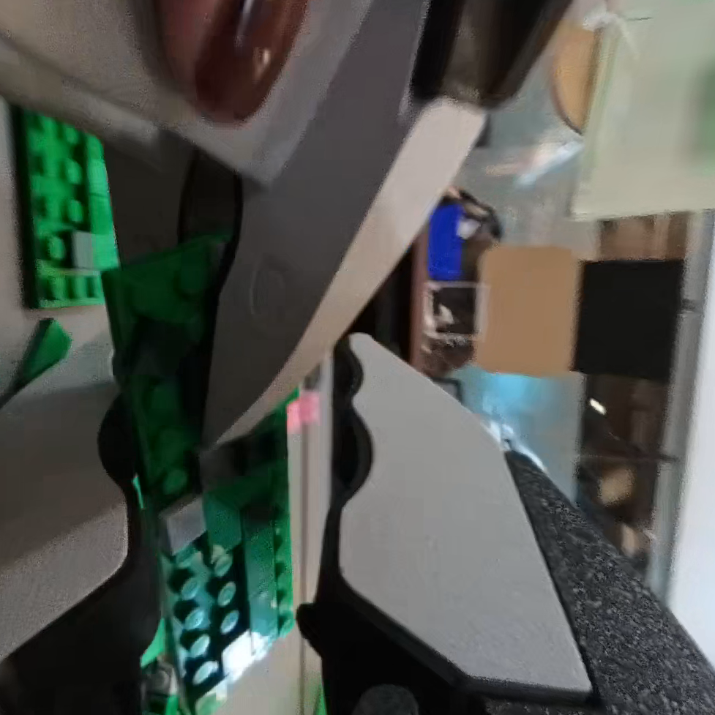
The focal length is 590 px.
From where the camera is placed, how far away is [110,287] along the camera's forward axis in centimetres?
7.4

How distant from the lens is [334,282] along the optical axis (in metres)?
0.072

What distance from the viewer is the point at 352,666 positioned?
7.2 centimetres

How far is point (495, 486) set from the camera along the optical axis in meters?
0.091

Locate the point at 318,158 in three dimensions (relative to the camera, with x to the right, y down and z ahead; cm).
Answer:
(-0.5, -2.3, 6.9)

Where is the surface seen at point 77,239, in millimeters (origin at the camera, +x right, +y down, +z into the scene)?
(-59, -25, 115)

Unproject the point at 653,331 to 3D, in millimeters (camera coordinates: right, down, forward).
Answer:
(672, -57, 1572)

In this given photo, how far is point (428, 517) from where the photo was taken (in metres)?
0.083

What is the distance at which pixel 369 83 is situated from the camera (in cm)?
6.4

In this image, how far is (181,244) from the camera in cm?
8.5

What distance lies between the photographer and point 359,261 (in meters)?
0.072

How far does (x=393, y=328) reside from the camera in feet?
5.669

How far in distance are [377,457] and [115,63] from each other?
0.064m
